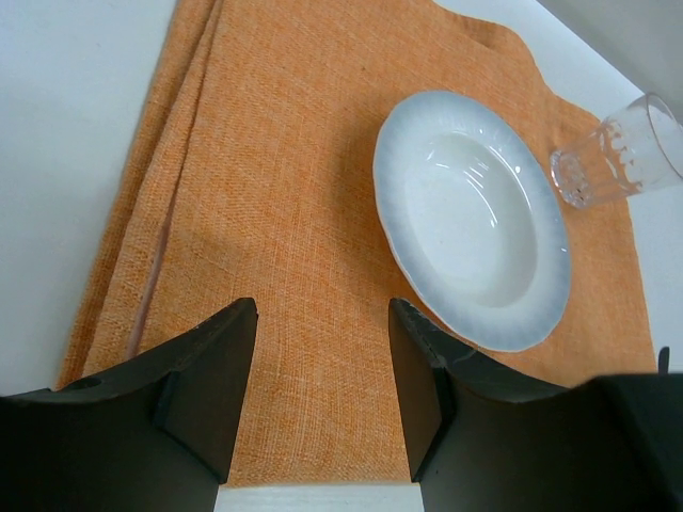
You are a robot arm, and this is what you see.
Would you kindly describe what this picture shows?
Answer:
A white plate and a clear glass rest on an orange cloth, with two black gripper fingers reaching in from the bottom of the view.
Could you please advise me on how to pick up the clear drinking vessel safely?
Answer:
Grip its sides gently
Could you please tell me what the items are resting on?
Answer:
They are on a folded orange woven cloth laid over a white surface.
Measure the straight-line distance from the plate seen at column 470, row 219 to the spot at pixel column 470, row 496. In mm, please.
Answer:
Roughly 261 mm in a straight line.
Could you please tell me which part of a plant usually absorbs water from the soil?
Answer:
The roots
